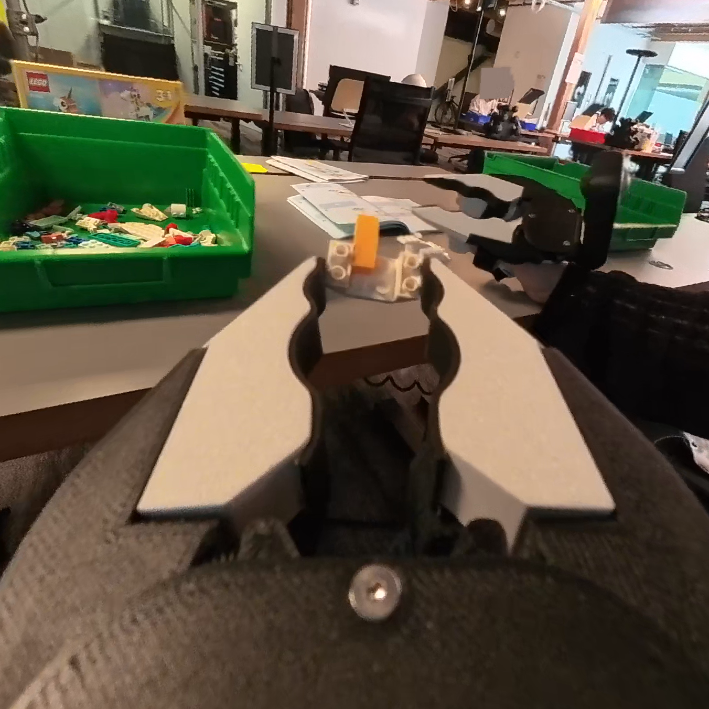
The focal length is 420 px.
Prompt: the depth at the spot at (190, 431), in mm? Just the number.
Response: 78

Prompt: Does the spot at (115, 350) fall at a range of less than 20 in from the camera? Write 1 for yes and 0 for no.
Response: 1

